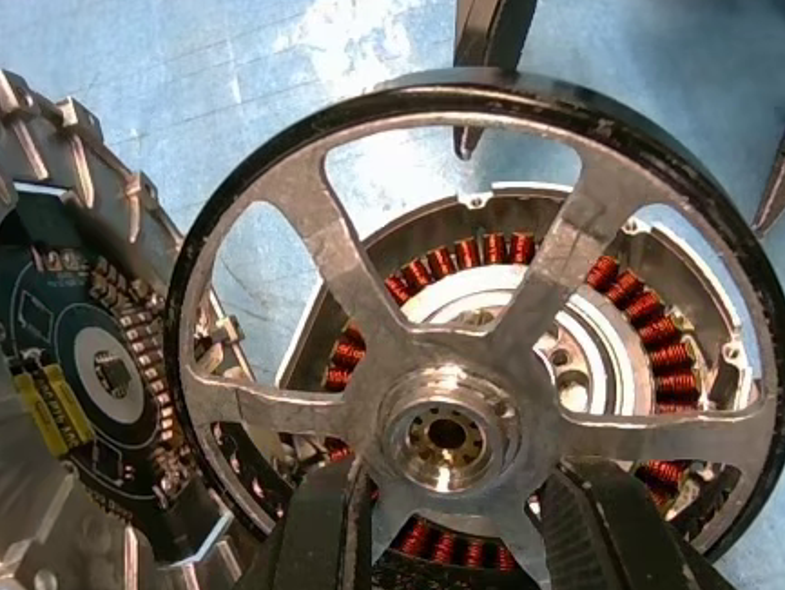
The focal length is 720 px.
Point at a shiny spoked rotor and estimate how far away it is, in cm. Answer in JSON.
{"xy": [515, 331], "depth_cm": 8.9}
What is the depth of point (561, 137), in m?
0.08
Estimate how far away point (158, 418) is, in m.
0.13
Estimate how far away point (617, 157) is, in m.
0.08
